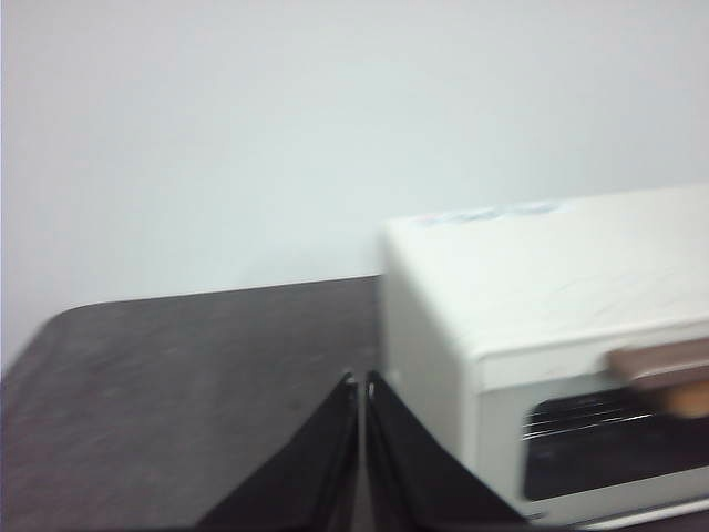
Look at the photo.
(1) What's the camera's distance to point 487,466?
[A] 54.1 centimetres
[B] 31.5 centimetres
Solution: [B] 31.5 centimetres
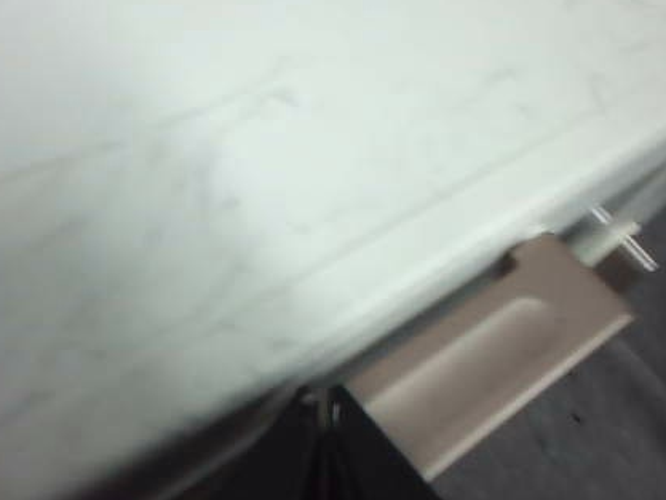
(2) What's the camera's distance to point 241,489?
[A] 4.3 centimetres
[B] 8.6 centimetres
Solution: [B] 8.6 centimetres
